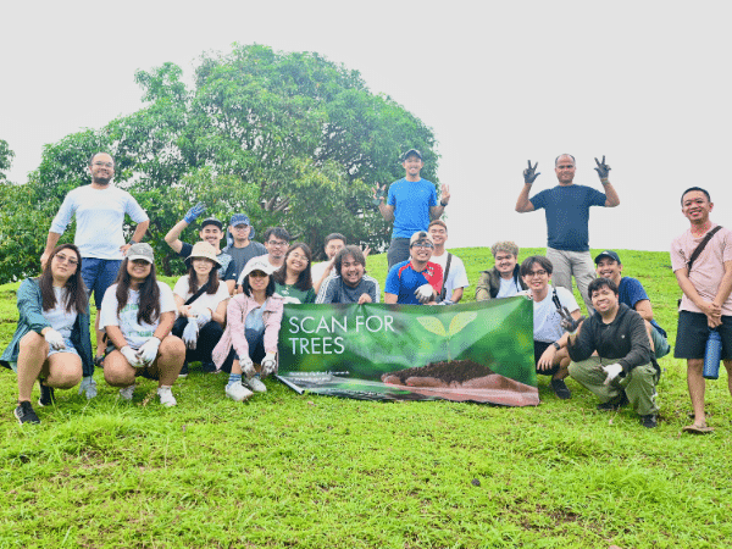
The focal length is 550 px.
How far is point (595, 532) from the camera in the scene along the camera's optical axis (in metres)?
2.95

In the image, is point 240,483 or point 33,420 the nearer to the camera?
point 240,483

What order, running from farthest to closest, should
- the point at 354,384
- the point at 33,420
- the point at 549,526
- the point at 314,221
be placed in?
the point at 314,221 > the point at 354,384 > the point at 33,420 > the point at 549,526

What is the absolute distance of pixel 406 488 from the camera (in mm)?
3255

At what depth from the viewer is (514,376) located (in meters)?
5.25

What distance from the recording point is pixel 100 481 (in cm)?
326

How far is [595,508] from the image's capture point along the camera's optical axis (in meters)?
3.16

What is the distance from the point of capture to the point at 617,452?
3.90m

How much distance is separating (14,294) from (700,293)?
14.6 meters

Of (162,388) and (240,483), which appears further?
(162,388)

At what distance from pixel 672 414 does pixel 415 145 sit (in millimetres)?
18606

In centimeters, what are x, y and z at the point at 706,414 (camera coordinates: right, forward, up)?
(311, 499, -127)

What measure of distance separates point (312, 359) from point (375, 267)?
1013 cm

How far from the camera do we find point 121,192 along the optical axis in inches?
232

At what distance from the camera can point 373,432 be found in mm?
4140

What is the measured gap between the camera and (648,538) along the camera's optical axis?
2902mm

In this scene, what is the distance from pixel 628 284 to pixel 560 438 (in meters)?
2.10

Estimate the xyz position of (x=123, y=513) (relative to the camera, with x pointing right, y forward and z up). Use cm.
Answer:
(-128, 294, -126)

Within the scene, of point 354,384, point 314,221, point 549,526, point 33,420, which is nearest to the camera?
point 549,526

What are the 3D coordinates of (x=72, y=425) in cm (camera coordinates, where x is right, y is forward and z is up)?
(-200, 377, -102)

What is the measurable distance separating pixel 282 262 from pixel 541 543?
13.8ft

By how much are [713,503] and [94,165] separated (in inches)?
234

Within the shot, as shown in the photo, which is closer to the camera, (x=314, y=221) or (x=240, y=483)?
(x=240, y=483)
